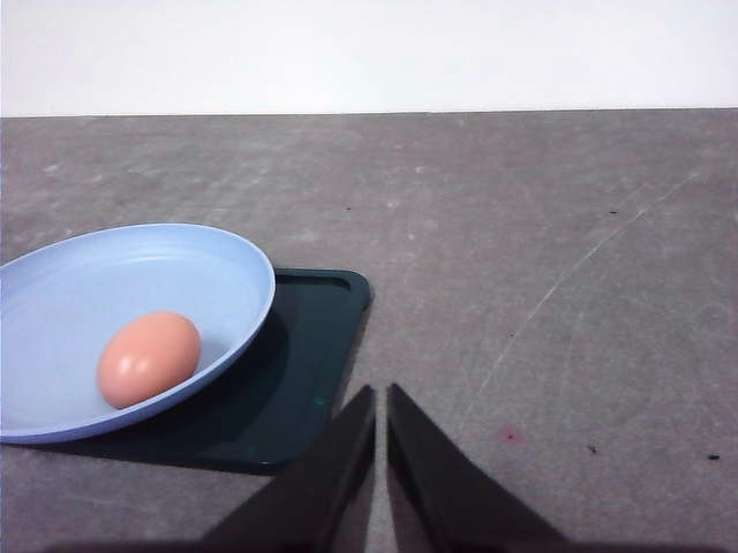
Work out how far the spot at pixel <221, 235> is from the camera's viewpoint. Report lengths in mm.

About 376 mm from the camera.

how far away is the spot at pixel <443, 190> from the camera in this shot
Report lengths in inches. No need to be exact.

It's about 19 in away.

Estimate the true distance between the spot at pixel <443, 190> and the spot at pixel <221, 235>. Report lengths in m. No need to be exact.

Looks like 0.22 m.

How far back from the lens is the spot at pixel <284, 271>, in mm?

Maybe 377 mm.

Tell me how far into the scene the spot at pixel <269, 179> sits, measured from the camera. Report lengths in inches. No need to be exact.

Depth: 21 in.

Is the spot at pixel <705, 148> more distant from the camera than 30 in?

nope

